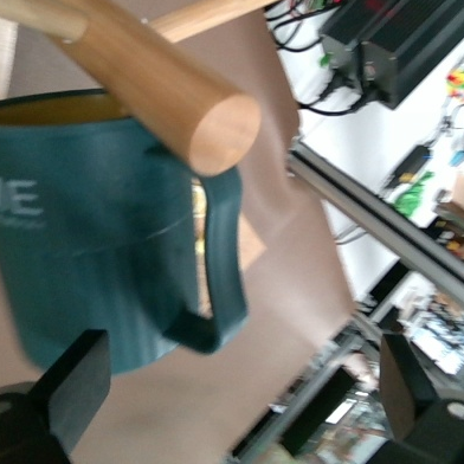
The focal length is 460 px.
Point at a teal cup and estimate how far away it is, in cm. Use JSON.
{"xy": [85, 198], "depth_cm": 14.2}
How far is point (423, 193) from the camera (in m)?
1.489
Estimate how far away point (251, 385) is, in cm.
136.1
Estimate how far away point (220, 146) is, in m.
0.121
